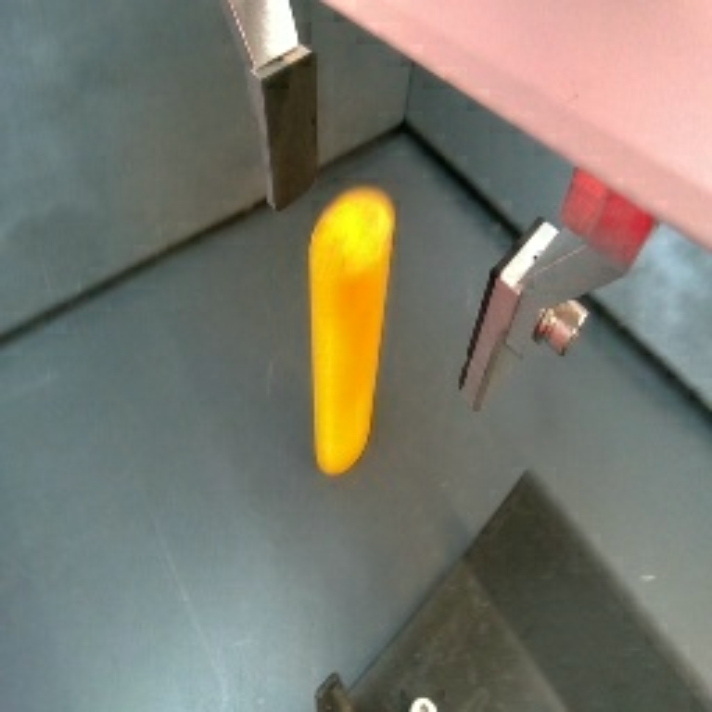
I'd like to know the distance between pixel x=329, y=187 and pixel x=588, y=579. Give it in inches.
About 9.3 inches, straight-line.

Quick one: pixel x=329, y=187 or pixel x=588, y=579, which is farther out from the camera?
Pixel x=329, y=187 is the farther one.

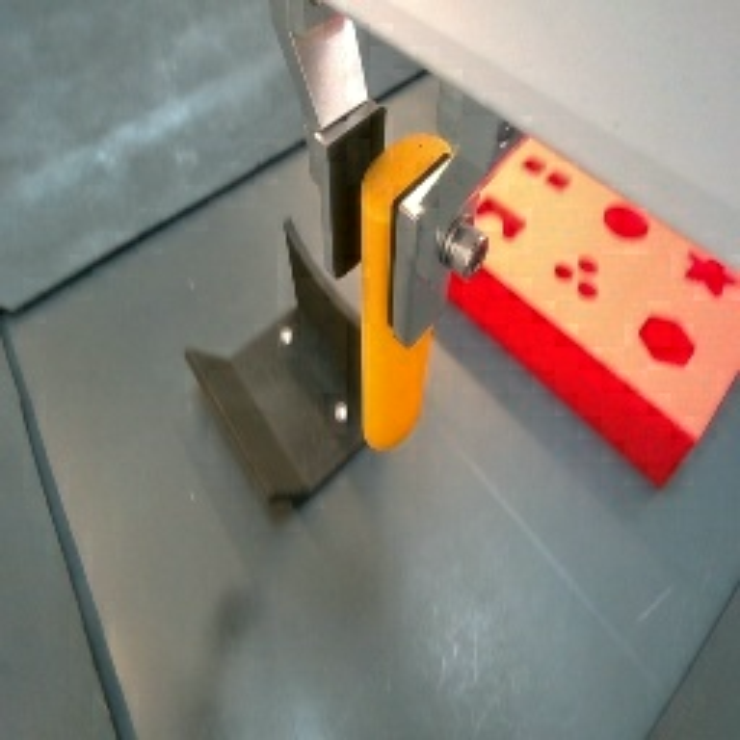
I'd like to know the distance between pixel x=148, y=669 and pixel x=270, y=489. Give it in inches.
About 4.2 inches, straight-line.

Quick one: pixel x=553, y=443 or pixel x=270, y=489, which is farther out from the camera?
Pixel x=553, y=443 is the farther one.

